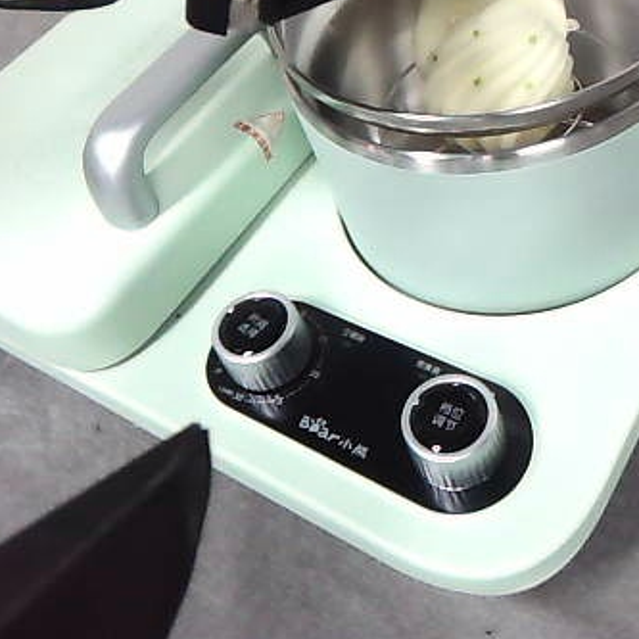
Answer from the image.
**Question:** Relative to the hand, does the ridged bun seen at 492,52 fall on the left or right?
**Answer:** right

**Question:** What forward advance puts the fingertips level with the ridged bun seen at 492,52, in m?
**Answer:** 0.215m

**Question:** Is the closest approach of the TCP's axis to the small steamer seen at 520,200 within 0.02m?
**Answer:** no

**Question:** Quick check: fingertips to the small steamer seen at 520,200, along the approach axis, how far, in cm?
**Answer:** 16.4cm

